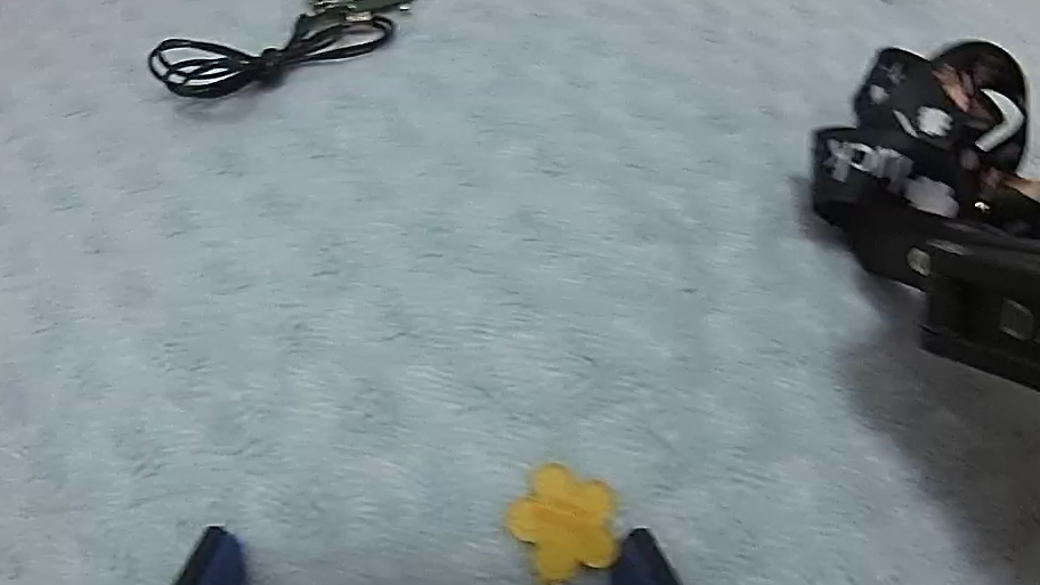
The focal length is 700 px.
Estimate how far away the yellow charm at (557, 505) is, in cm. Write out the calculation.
Physical size ≈ 1.9 cm
Edges: (544, 465), (579, 566)
Size in pixels = √((579 - 544)² + (566 - 465)²) = 107 px
Distance from the camera = focal length × physical size / size in pixels = 700 × 1.9 / 107 = 12.4 cm
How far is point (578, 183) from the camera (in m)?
0.16
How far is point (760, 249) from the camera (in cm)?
14.9
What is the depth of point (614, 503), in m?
0.12
